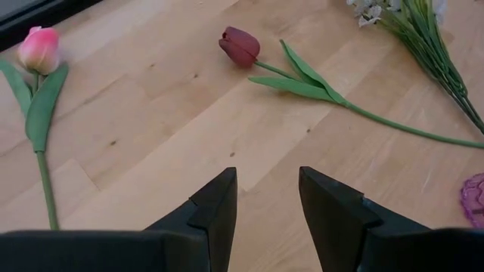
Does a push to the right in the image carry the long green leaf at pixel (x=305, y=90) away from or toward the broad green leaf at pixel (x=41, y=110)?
away from
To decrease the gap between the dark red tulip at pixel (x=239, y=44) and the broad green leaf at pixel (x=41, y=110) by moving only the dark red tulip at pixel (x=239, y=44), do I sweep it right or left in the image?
left
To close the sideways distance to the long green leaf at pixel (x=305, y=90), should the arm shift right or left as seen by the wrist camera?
right
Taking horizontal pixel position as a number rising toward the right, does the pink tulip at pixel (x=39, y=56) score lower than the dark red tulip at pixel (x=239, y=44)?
yes
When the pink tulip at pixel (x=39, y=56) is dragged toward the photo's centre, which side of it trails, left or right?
left
